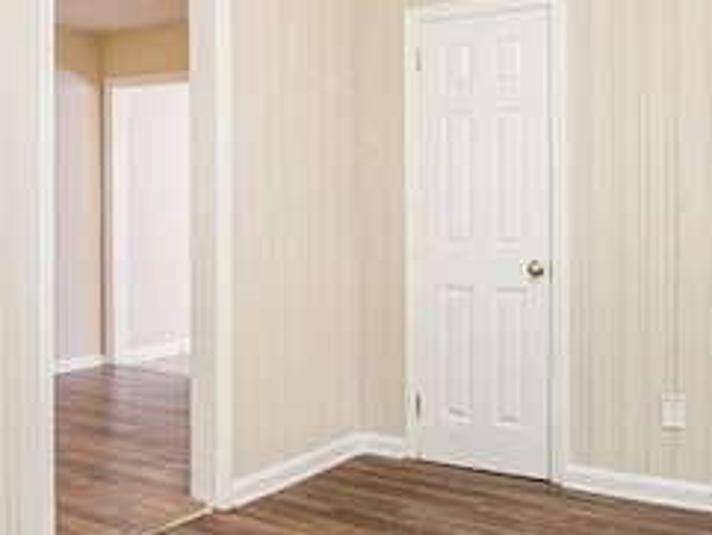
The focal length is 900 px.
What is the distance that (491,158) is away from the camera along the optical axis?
4.10m

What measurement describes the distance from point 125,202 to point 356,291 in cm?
316

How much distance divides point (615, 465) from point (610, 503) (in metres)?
0.18

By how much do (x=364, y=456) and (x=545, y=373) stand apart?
986mm

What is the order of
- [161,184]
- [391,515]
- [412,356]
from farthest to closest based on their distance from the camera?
[161,184] > [412,356] > [391,515]

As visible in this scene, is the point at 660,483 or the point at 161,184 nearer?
the point at 660,483

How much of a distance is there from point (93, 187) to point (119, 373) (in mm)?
1475

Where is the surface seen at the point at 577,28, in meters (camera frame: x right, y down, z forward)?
(0.94, -1.03, 3.86)

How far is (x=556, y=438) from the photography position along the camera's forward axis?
3.99 metres

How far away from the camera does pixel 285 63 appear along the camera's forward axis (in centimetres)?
392

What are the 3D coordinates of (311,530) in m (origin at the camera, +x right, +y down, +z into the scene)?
(-0.17, 0.97, 3.38)

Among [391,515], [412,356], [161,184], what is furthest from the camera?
[161,184]

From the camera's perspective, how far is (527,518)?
355 cm

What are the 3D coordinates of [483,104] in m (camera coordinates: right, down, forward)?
(0.57, -0.74, 4.10)

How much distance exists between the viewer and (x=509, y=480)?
4053mm

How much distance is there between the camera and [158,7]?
585 cm

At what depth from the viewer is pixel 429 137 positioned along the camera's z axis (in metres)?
4.26

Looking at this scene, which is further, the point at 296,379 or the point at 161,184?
the point at 161,184

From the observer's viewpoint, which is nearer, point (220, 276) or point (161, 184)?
point (220, 276)

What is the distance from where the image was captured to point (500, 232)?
409 cm

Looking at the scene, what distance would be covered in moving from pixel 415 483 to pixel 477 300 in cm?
87

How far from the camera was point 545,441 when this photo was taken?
403 cm

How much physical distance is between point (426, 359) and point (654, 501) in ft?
3.79
